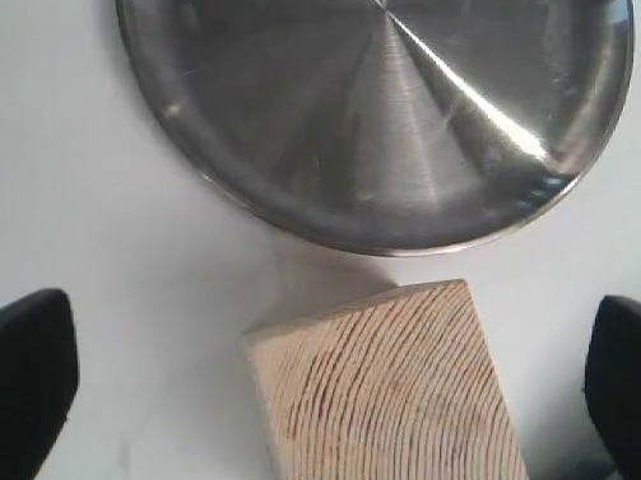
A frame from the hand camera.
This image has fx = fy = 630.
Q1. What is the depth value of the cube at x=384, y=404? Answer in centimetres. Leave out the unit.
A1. 21.4

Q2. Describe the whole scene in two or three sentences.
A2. A shiny round metal plate and a wooden block with visible grain sit on a white surface. The plate is at the top of the view, partly cut off, and the block is below it at the bottom edge. Dark gripper fingers show at the left and right sides.

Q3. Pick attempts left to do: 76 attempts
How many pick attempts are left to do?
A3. 76 attempts

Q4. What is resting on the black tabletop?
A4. The surface is white, not black; a metal plate and a wooden block rest on it.

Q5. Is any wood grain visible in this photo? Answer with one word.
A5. Yes

